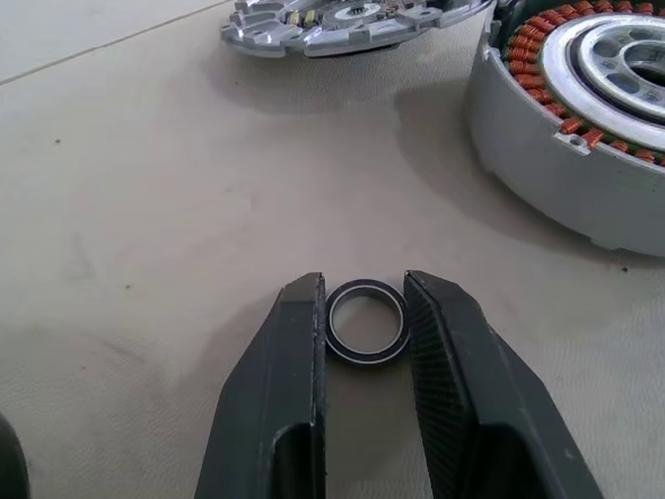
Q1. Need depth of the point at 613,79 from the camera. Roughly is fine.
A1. approximately 12 centimetres

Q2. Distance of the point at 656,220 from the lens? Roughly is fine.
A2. approximately 10 centimetres

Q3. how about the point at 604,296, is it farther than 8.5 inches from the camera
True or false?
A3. false

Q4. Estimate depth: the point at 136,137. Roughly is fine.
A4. approximately 14 centimetres

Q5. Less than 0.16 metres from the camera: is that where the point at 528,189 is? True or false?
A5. true

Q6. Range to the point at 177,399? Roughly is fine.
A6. approximately 9 centimetres

